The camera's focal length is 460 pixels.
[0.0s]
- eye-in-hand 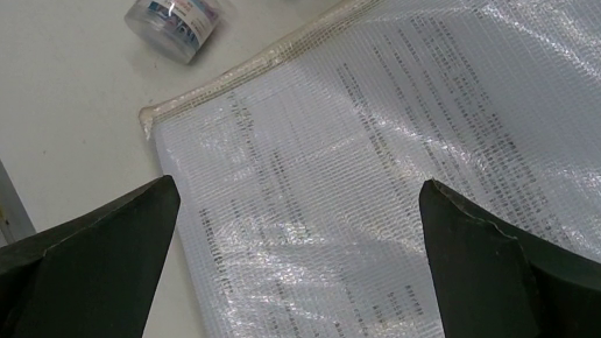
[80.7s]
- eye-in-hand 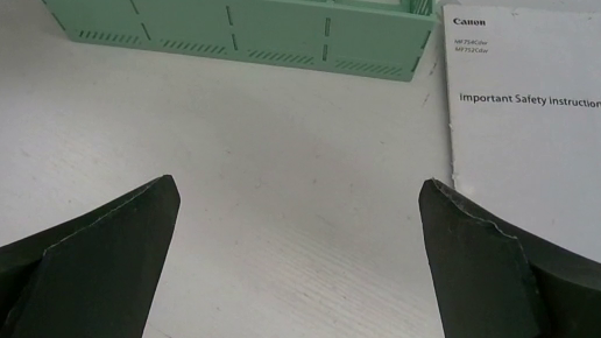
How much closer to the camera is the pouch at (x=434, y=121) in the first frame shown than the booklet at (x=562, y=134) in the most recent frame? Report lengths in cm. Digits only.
9.6
